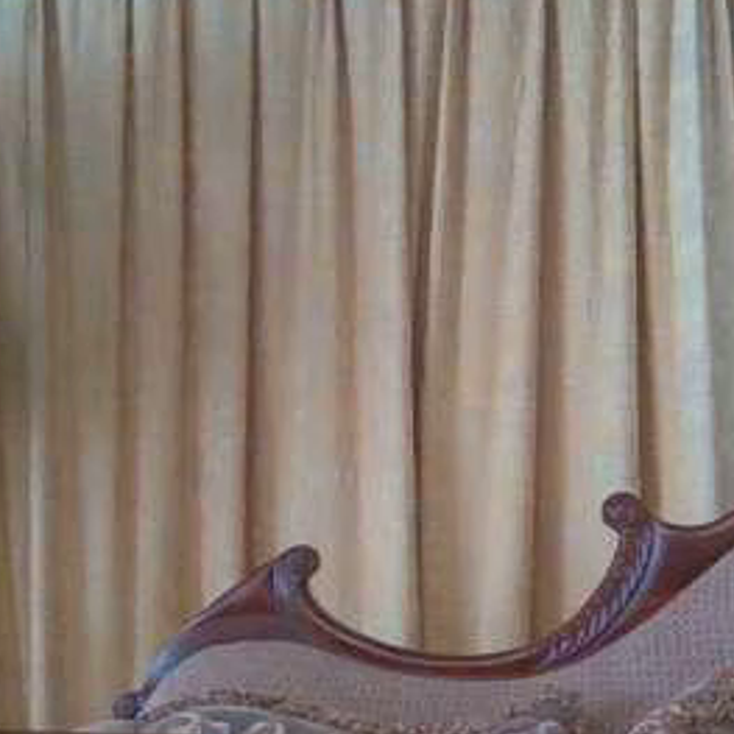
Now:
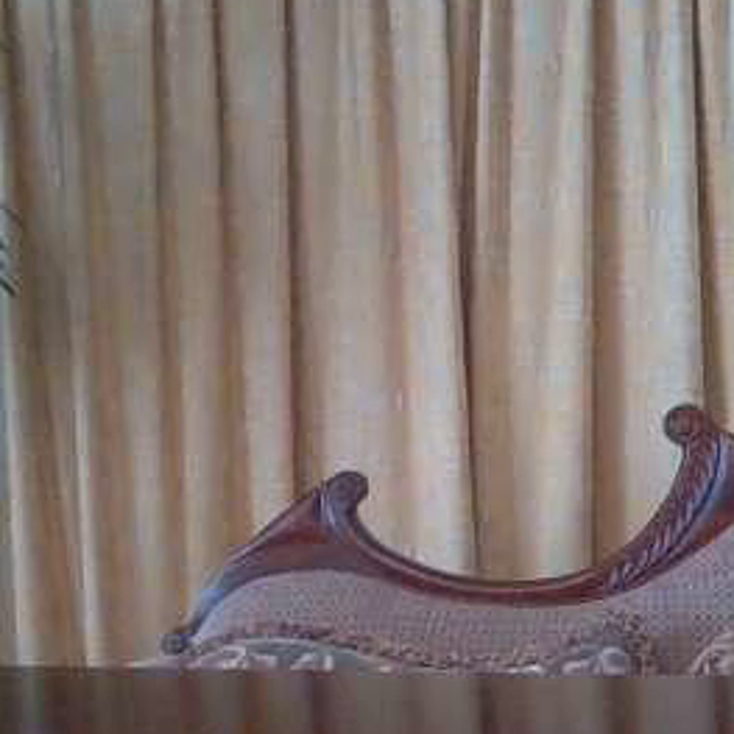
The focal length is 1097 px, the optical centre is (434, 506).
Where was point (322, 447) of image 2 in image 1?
[273, 522]
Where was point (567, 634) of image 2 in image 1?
[508, 708]
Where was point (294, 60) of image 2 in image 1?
[259, 151]
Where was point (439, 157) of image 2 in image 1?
[395, 249]
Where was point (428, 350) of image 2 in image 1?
[379, 430]
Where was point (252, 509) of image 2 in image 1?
[203, 579]
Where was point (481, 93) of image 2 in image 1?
[436, 191]
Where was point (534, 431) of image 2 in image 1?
[478, 511]
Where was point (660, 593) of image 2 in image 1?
[595, 670]
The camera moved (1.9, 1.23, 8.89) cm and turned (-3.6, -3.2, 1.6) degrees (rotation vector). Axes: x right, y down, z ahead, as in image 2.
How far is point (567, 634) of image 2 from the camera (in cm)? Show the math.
Same point in image 1: (508, 708)
Lens distortion: small
Corrected for the turn = (508, 708) rotated by (3.6, 3.2, -1.6) degrees = (574, 635)
Parallax in x = 574 - 567 = 7 px, too small to triangulate
Estimated depth ~ 158.2 cm
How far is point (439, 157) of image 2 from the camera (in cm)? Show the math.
Same point in image 1: (395, 249)
Lens distortion: small
Corrected for the turn = (395, 249) rotated by (3.6, 3.2, -1.6) degrees = (448, 176)
Parallax in y = 176 - 157 = 19 px
Pixels from centre = 176 - 506 = -330 px
Depth = (focal length * move down - pixels from centre * move ahead) / parallax = (1097 * 1.23 - (-330) * 8.89) / 19 = (1349.31 - (-2933.7)) / 19 = 4283.01 / 19 = 225.4 cm
